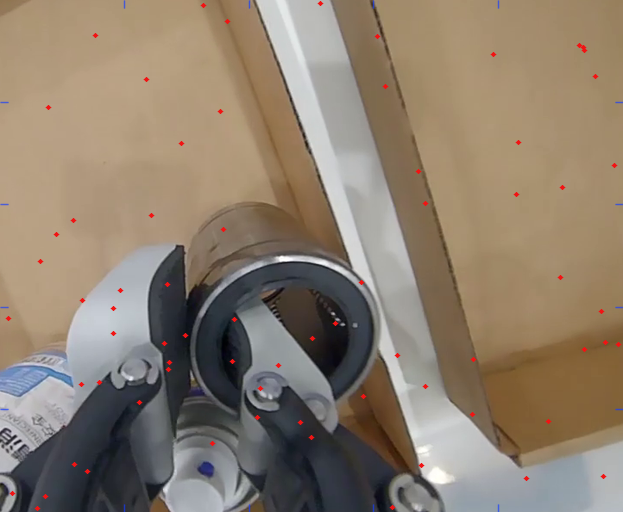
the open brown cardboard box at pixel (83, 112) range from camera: 7.9 in
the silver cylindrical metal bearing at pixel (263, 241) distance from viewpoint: 4.9 in
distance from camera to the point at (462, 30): 8.7 in
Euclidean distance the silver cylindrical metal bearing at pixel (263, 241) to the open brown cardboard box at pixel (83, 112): 5.8 in
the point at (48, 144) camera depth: 7.8 in
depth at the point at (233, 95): 8.2 in
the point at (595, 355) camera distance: 9.1 in
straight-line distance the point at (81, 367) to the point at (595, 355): 9.5 in
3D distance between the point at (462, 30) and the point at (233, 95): 4.5 in
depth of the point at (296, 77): 8.5 in
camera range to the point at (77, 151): 7.9 in
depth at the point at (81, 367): 3.6 in
